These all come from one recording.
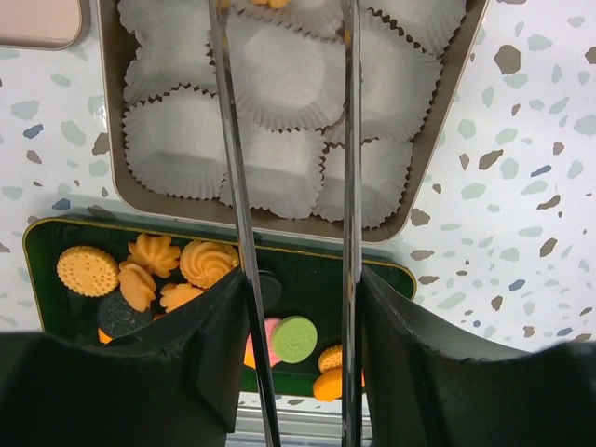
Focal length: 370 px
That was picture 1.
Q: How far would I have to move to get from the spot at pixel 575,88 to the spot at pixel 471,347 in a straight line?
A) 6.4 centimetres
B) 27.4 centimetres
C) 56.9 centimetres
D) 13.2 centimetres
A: B
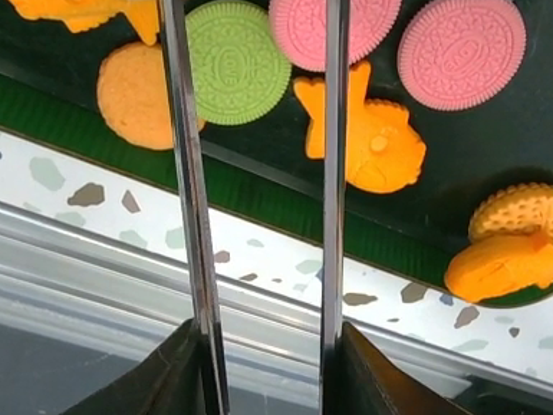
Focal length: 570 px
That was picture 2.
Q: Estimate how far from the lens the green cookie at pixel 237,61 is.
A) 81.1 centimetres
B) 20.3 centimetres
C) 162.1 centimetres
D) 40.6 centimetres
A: B
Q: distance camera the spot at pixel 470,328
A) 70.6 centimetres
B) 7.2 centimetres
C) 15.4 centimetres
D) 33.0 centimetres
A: D
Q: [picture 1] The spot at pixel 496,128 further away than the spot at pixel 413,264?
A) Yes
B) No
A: B
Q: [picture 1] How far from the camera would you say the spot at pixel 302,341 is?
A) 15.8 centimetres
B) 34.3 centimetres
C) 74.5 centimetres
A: B
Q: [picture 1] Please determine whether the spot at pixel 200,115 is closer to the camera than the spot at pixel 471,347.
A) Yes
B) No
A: B
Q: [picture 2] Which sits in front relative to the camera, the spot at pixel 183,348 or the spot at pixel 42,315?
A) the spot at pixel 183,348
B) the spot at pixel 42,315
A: A
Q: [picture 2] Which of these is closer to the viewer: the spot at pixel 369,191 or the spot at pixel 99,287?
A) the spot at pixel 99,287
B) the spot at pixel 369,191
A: B
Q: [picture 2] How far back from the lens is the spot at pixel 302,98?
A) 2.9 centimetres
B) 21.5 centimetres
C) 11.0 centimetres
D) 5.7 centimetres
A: B
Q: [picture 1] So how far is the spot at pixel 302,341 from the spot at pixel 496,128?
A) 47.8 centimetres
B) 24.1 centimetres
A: B
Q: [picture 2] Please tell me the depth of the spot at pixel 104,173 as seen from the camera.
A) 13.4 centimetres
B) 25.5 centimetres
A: B
